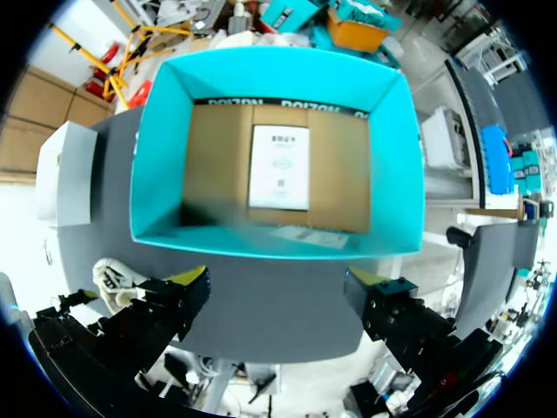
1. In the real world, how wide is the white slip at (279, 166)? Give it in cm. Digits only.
11.2
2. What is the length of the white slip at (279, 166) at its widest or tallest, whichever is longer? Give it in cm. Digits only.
16.5
